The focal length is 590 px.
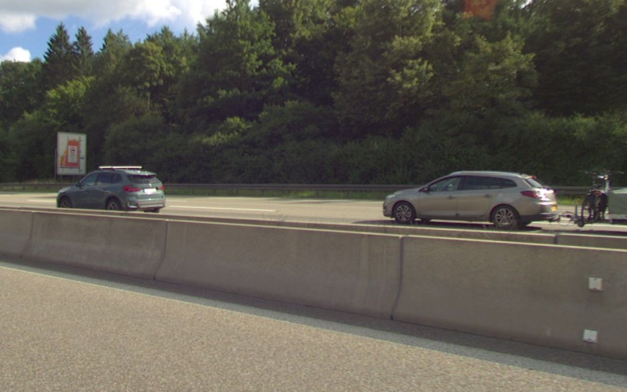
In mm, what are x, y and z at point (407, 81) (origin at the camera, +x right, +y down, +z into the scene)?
(5922, -7267, 39459)

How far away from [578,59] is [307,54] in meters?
21.5

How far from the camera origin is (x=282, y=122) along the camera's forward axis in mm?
42675

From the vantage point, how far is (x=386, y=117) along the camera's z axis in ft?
130

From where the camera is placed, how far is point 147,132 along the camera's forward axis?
2046 inches

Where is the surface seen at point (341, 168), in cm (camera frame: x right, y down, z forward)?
(173, -176, 3916)

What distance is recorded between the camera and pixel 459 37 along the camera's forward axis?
42.7m

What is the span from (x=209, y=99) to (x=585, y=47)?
1090 inches

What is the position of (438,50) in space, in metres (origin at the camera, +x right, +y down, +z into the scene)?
(8.34, -9.70, 41.76)

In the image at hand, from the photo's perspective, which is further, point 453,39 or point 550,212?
point 453,39

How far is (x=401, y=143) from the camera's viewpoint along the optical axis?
38138 millimetres

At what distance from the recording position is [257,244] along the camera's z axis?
724cm

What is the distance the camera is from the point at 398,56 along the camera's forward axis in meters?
39.7

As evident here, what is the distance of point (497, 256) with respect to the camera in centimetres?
575

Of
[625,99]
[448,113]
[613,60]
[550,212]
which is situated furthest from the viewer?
[613,60]

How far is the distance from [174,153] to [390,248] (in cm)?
4399

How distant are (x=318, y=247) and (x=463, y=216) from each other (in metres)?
10.5

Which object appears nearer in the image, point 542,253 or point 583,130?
point 542,253

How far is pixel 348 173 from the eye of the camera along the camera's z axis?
39.0 metres

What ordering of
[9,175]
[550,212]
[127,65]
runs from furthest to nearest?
[9,175], [127,65], [550,212]

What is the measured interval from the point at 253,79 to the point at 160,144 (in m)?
10.3

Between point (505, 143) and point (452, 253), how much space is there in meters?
32.3
